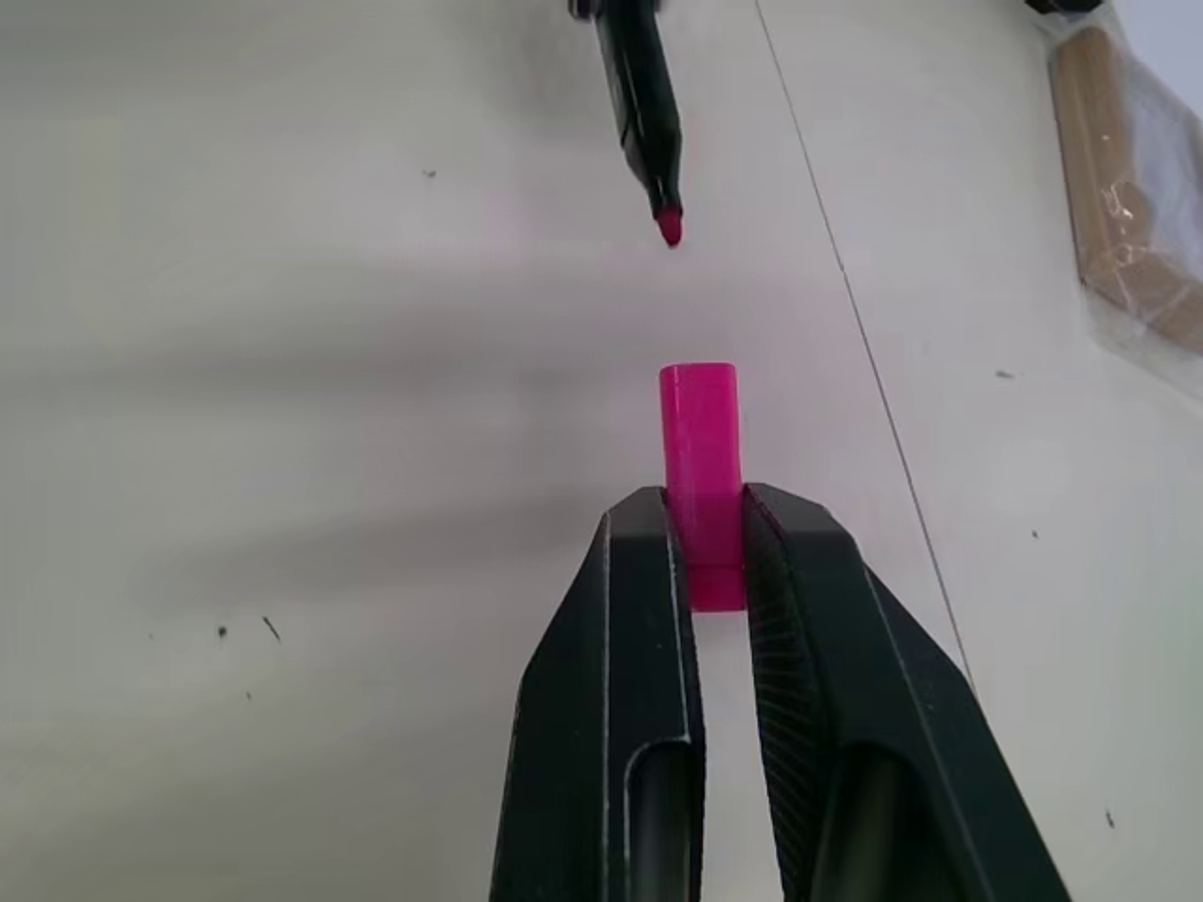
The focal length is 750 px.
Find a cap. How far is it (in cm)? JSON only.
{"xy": [700, 453], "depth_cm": 9.8}
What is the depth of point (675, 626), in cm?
6.7
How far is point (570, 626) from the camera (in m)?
0.07
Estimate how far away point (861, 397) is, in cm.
30.4
